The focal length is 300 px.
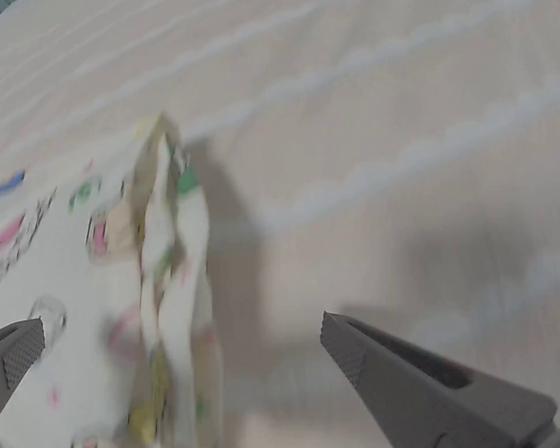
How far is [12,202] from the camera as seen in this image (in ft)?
0.403

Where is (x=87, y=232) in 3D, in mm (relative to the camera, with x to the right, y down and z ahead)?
(-80, 6, 110)

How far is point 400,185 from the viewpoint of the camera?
5.75 inches

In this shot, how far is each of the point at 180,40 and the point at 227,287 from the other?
216mm

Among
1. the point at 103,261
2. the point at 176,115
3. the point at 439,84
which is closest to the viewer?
the point at 103,261

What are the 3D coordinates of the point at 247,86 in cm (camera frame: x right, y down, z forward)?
(-1.8, -9.0, 18.6)

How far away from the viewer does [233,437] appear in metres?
0.115

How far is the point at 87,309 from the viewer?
0.102m

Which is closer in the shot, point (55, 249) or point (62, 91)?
point (55, 249)

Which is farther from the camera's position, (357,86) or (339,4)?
(339,4)

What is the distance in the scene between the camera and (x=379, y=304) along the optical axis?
129 mm

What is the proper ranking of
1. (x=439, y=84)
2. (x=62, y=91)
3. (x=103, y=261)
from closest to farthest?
(x=103, y=261) → (x=439, y=84) → (x=62, y=91)

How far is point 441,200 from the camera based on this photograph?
14.0 centimetres

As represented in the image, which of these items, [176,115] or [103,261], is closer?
[103,261]

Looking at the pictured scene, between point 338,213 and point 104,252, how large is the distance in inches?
4.17

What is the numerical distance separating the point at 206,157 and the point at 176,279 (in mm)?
87

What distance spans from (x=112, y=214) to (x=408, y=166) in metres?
0.139

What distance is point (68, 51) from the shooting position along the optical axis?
0.273 m

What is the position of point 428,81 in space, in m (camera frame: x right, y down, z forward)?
(0.091, -0.077, 0.164)

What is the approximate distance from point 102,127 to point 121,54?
100 mm

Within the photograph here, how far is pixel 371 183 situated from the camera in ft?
0.489

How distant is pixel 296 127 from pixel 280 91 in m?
0.031

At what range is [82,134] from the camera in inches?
7.86
